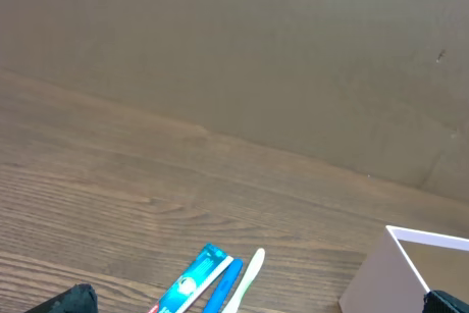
To line up with the toothpaste located at (x=212, y=261), the gripper must shift left.
The along-axis distance from the fingertips to the toothpaste located at (x=212, y=261) works out to 7.1 inches.
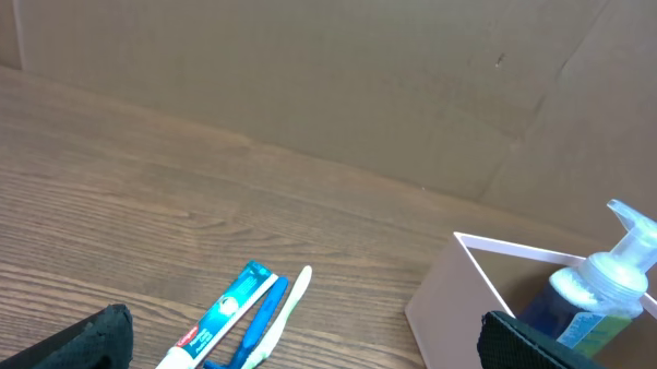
To line up with the toothpaste located at (x=255, y=280), the gripper must shift left.
The along-axis distance from the fingertips to the toothpaste located at (x=255, y=280) works out to 7.1 inches.
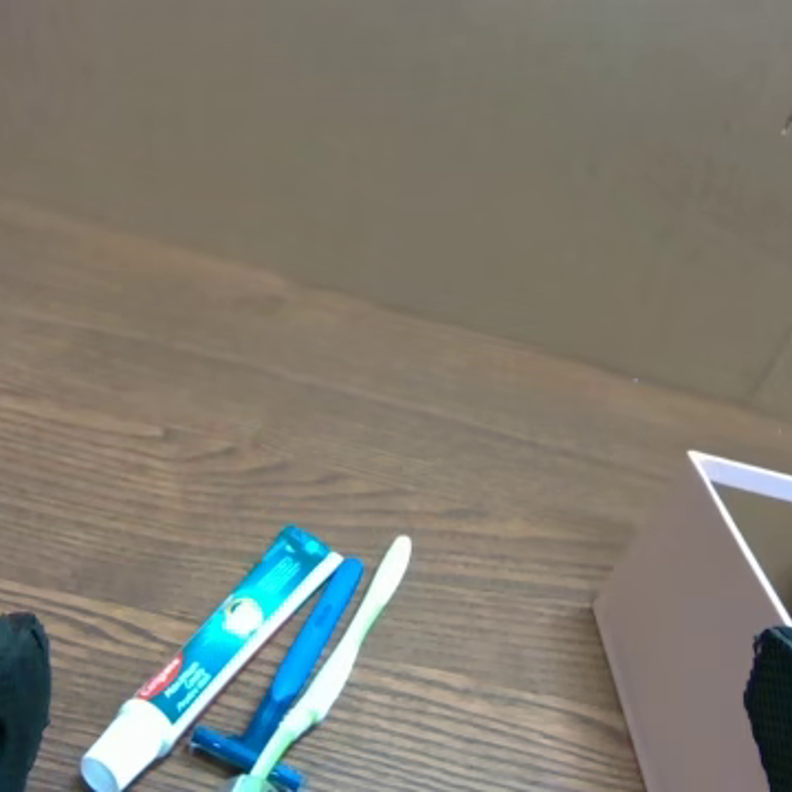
To line up with the toothpaste located at (x=298, y=564), the gripper must shift left.
The along-axis distance from the fingertips to the toothpaste located at (x=298, y=564) works out to 7.1 inches.
